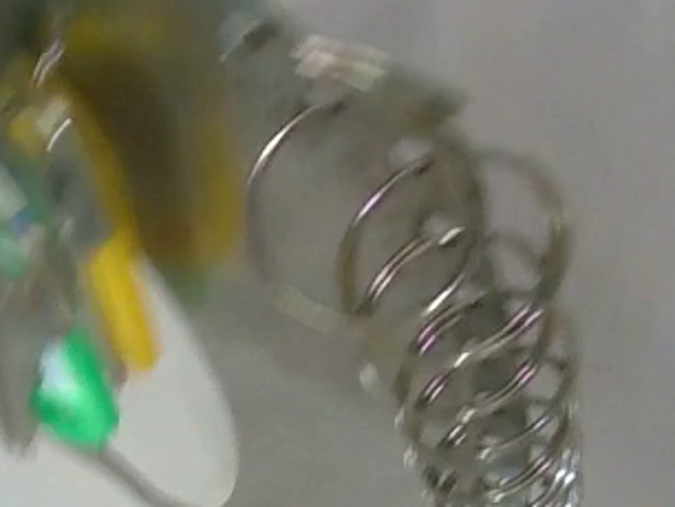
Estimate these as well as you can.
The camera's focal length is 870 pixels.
[request] Estimate the distance between the camera and the point at (667, 214).
1) 31.6 cm 2) 16.3 cm
[reply] 1
[request] How far is the point at (609, 342) to the point at (486, 490)?
1) 10.1 cm 2) 17.3 cm
[reply] 2
[request] At what distance from the camera does the point at (510, 164) appear?
1) 34.4 cm 2) 144.6 cm 3) 70.6 cm
[reply] 1
[request] Find the distance between the point at (479, 499) and the camera.
1) 12.0 cm 2) 7.6 cm
[reply] 1
[request] Say whether the point at (404, 256) sits closer to the lens than the point at (486, 490) does.
1) No 2) Yes
[reply] 2
[request] Distance of the point at (554, 126) from the lens?
1) 7.8 cm 2) 3.6 cm 3) 35.8 cm 4) 16.7 cm
[reply] 3
